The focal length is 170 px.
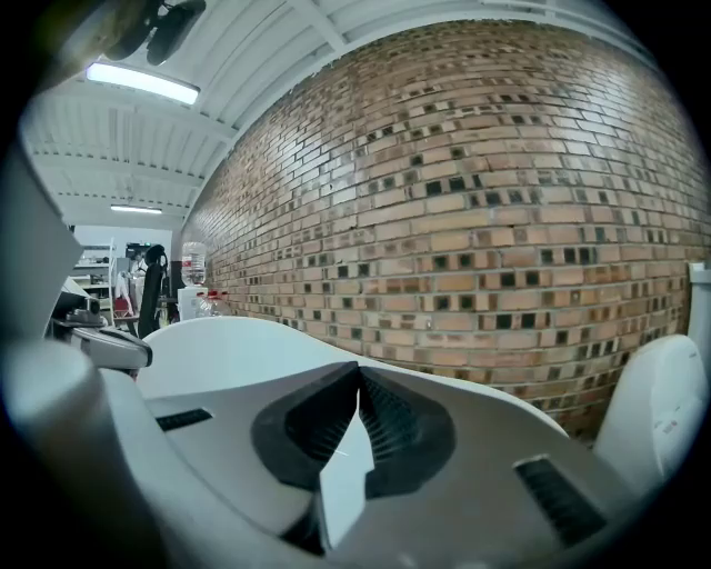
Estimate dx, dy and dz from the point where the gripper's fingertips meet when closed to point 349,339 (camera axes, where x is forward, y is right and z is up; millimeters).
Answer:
(515, -19, -180)

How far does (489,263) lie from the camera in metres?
0.392

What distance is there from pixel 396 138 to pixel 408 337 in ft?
2.331

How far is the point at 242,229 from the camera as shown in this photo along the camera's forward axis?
1.053m

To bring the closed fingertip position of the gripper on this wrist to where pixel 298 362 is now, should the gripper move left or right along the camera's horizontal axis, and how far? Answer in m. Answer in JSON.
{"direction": "left", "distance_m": 0.251}

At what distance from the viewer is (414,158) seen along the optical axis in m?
0.477

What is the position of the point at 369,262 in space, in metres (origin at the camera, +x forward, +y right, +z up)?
(0.574, 0.046, 0.056)

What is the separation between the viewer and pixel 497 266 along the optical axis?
1.250 ft

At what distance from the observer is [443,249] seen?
45.3 cm

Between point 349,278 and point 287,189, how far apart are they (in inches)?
24.09

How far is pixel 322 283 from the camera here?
2.227ft

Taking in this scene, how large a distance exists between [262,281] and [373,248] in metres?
0.710

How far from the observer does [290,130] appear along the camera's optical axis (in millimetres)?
805

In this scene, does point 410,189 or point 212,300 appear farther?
point 212,300

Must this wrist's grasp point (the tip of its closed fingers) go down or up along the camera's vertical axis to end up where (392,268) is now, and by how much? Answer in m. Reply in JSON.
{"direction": "up", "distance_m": 0.088}

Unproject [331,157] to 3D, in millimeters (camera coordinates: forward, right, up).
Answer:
(646, -109, 544)

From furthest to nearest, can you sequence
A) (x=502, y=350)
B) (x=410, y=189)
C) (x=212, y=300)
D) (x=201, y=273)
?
(x=201, y=273) > (x=212, y=300) > (x=410, y=189) > (x=502, y=350)

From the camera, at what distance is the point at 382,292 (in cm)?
55.2

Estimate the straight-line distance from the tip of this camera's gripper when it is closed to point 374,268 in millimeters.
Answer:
472

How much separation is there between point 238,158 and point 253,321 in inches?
62.21

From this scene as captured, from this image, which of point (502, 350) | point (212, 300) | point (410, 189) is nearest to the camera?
point (502, 350)

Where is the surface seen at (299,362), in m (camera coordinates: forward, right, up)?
(0.676, -0.252, -0.372)

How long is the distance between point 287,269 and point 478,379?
2.918ft

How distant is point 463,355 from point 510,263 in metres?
0.295

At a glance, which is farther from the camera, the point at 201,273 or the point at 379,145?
the point at 201,273

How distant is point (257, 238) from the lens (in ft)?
3.088
